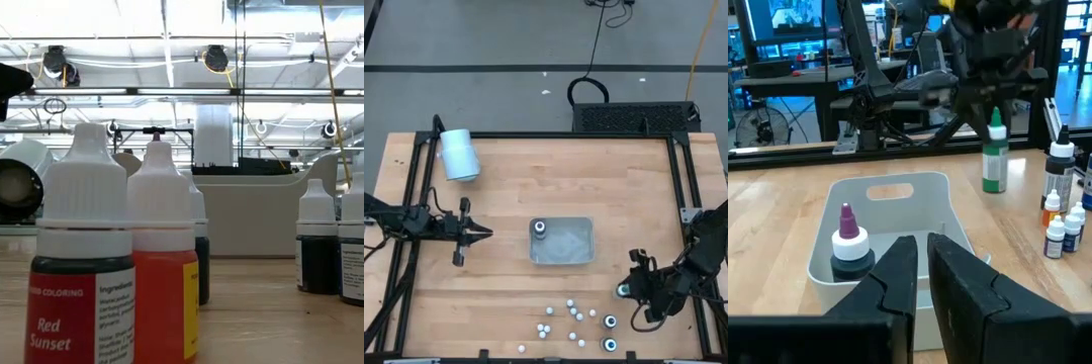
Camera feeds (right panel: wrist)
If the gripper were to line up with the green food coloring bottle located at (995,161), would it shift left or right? right
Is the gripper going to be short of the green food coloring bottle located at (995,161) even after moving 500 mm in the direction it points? no
